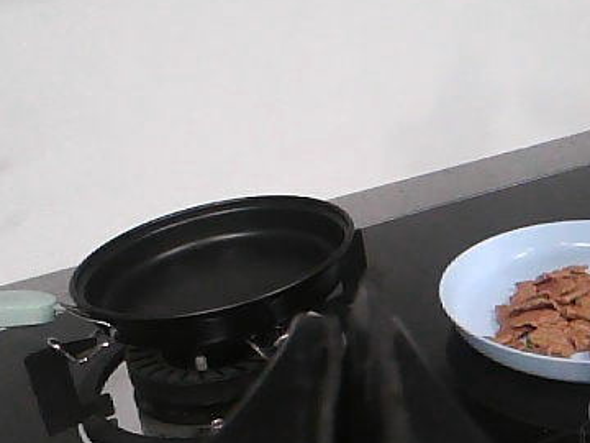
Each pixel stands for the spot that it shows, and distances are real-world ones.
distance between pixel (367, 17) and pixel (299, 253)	317 millimetres
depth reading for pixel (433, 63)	776 millimetres
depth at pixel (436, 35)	767 millimetres
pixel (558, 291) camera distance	499 millimetres
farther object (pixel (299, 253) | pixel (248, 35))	pixel (248, 35)
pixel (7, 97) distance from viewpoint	673 millimetres
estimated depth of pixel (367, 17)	740 millimetres
